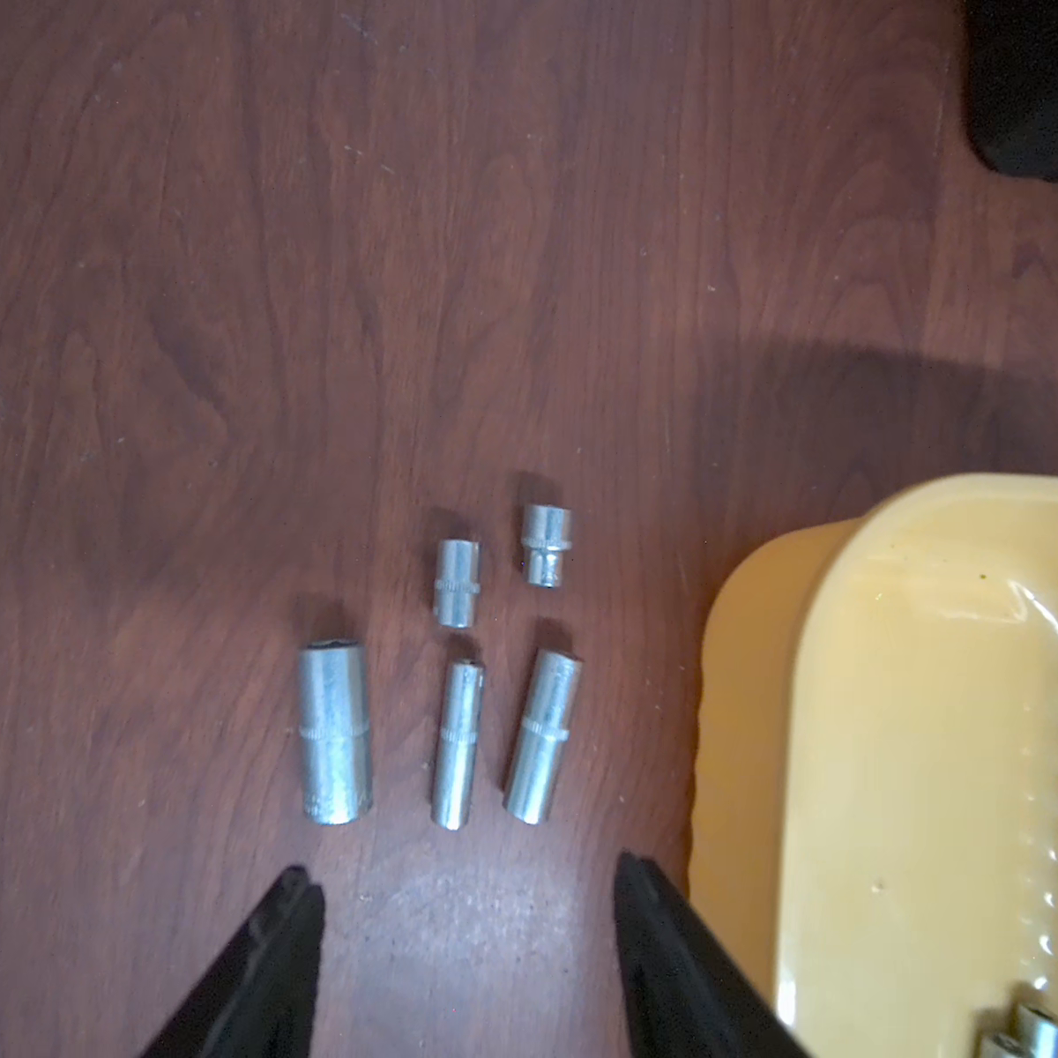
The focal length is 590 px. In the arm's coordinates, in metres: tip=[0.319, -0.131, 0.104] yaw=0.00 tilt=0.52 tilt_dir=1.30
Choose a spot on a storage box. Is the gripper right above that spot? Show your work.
Storage box: pixel (924, 733)
Going straight down, the gripper lands at: (435, 724)
Gap right in the image ≈ 0.174 m
Gap up in the image ≈ -0.012 m
Image right, in the arm's axes = (cos(yaw), sin(yaw)) = (cos(0.00), sin(0.00)) = (1.000, 0.000)
Image up, in the arm's axes = (-sin(yaw), cos(yaw)) = (0.000, 1.000)
Move = gap right * image right + gap up * image up = 0.174 * (1.000, 0.000) + (-0.012) * (0.000, 1.000) = (0.174, -0.012) m
Target = tip + move = (0.319, -0.131) + (0.174, -0.012) = (0.493, -0.143) m
Distance to move = sqrt(0.174^2 + (-0.012)^2) = 0.174 m
Lined up (within 0.02 m)? 0.174 >= 0.02, so no
